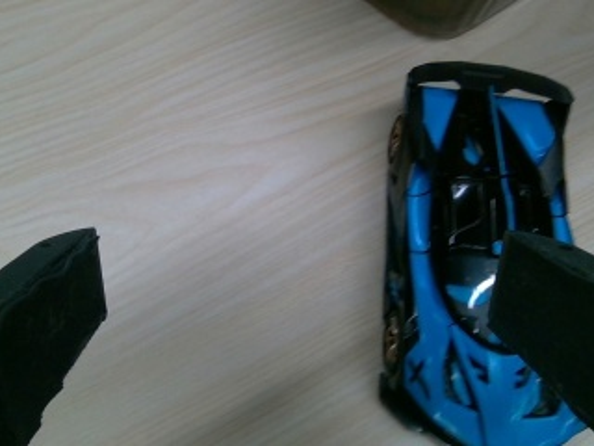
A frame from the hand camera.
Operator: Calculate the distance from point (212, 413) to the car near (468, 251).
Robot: Approximately 10.9 cm.
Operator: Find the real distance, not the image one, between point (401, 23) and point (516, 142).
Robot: That's roughly 11.4 cm.
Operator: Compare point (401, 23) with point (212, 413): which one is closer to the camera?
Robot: Going with point (212, 413).
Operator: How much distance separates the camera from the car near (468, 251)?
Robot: It's roughly 15.1 cm from the lens.
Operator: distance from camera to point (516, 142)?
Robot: It's about 16.9 cm away.
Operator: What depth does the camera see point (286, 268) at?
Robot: 16.9 cm.
